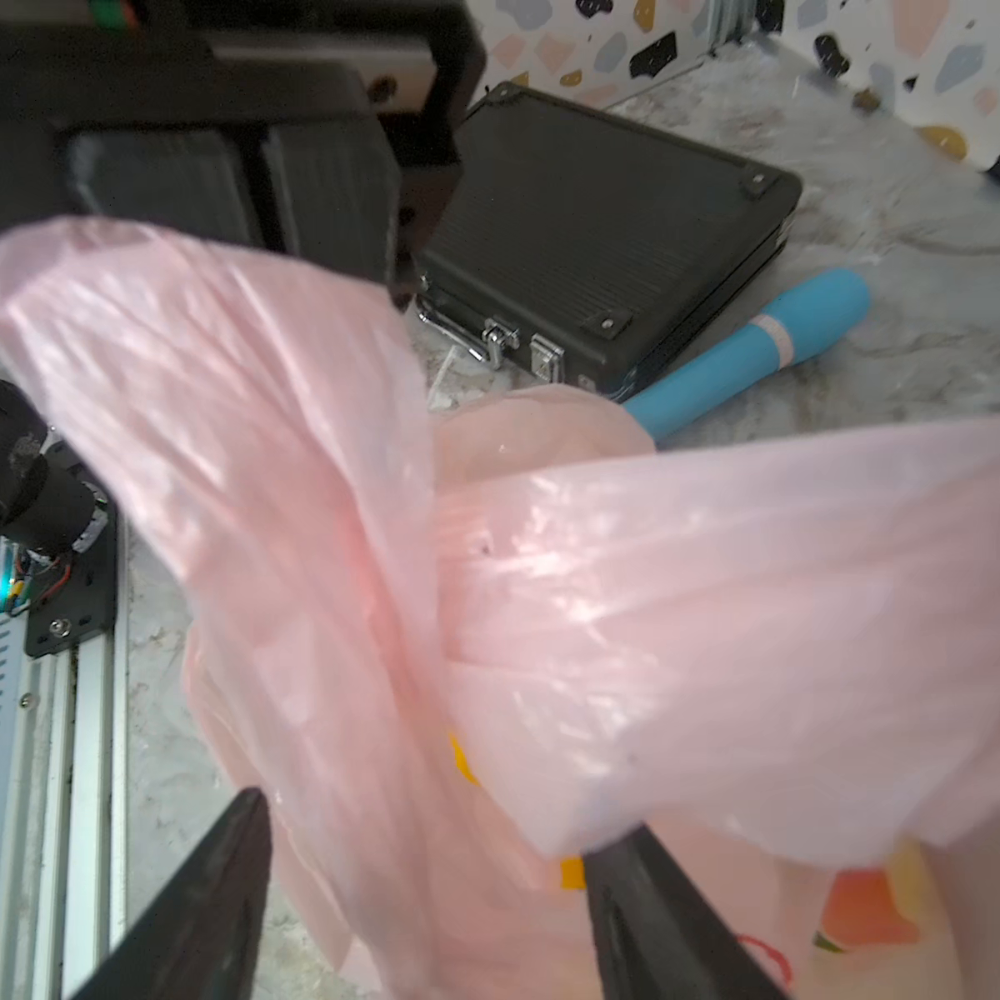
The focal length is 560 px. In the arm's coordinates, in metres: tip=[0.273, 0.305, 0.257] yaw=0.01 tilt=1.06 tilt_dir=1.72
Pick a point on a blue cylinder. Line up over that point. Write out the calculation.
Blue cylinder: at (757, 346)
Going straight down, the gripper lands at: (533, 866)
Error right in the picture ≈ 0.169 m
Error up in the picture ≈ 0.266 m
Picture right, in the arm's axes = (cos(yaw), sin(yaw)) = (cos(0.01), sin(0.01)) = (1.000, 0.010)
Picture up, in the arm's axes = (-sin(yaw), cos(yaw)) = (-0.010, 1.000)
Move = error right × picture right + error up × picture up = 0.169 × (1.000, 0.010) + 0.266 × (-0.010, 1.000) = (0.166, 0.268) m
New position = tip + move = (0.273, 0.305) + (0.166, 0.268) = (0.439, 0.573) m
Length of the move = √(0.166² + 0.268²) = 0.315 m
Lined up already (within 0.02 m)? 0.315 ≥ 0.02, so no
